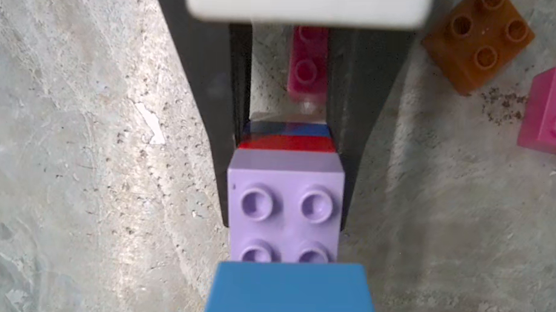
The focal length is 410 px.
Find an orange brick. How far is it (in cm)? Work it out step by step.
Location: (478, 38)
Opposite edges: (453, 8), (502, 67)
Apparent span = √((502 - 453)² + (67 - 8)²) = 77 px
Actual span ≈ 3.1 cm
Depth = focal length × actual span / apparent span = 410 × 3.1 / 77 = 16.5 cm
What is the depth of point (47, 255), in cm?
21.7
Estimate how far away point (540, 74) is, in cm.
18.5
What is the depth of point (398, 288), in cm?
20.3
